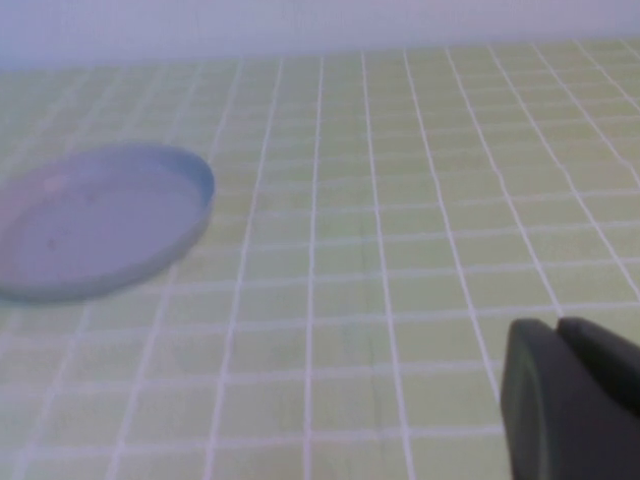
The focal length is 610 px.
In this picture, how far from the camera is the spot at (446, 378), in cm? Roughly 32.8 cm.
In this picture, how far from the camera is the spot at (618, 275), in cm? Roughly 39.1 cm.
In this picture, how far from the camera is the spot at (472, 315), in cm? Roughly 36.7 cm.
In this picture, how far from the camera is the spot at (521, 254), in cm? Roughly 41.3 cm.
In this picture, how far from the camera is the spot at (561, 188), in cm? Roughly 48.1 cm.
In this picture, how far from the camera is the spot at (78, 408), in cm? Roughly 32.8 cm.
